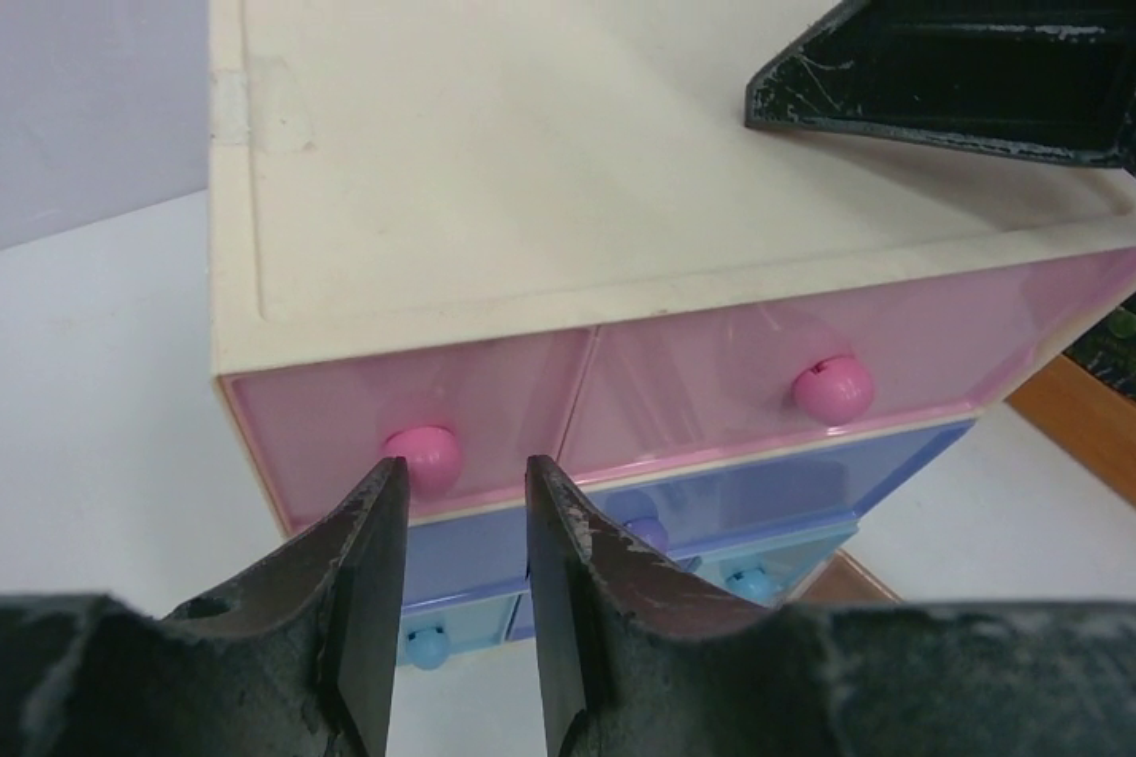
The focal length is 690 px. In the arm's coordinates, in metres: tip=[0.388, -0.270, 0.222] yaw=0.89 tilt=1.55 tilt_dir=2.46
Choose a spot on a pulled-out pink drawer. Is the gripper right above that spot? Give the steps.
Pulled-out pink drawer: pixel (724, 382)
Where the gripper would land: (456, 707)
Offset right in the image ≈ 0.067 m
Offset up in the image ≈ 0.031 m
Image right, in the arm's axes = (cos(yaw), sin(yaw)) = (cos(0.89), sin(0.89)) = (0.629, 0.777)
Image up, in the arm's axes = (-sin(yaw), cos(yaw)) = (-0.777, 0.629)
Move = offset right * image right + offset up * image up = 0.067 * (0.629, 0.777) + 0.031 * (-0.777, 0.629) = (0.018, 0.072) m
Goal = tip + move = (0.388, -0.270) + (0.018, 0.072) = (0.406, -0.198) m
Length of the move = sqrt(0.018^2 + 0.072^2) = 0.074 m
Lined up (within 0.02 m)? 0.074 >= 0.02, so no
